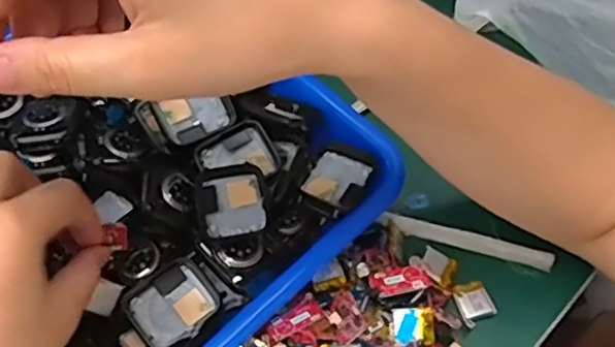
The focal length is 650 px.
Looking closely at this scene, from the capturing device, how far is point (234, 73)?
211 mm

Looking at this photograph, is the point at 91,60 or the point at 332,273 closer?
the point at 91,60

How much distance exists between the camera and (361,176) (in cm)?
36.3

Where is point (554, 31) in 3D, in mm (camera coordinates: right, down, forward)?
(151, -87, 400)

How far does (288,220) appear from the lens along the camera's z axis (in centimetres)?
35.9

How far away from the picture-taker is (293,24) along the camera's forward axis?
0.207m

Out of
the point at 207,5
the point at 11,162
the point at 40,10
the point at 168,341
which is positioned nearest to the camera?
the point at 207,5

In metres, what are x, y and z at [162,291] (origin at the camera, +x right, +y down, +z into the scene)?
(-0.074, 0.060, 0.332)

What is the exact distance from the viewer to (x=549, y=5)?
0.397 meters

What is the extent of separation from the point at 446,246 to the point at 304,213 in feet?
0.282

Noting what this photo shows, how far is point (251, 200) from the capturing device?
34.7cm

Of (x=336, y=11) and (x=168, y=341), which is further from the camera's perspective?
(x=168, y=341)

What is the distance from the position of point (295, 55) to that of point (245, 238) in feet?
0.472

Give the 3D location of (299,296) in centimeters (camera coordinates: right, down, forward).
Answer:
(-0.4, 6.5, 34.4)

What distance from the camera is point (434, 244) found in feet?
1.245

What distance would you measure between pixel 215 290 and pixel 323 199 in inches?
2.92

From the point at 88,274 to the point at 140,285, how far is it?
0.040 m

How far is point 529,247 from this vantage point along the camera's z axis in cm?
37.3

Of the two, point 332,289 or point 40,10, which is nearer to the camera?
point 40,10

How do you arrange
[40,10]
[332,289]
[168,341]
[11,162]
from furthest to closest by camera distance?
1. [332,289]
2. [168,341]
3. [11,162]
4. [40,10]

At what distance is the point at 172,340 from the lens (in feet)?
1.042

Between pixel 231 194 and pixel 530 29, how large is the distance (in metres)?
0.221
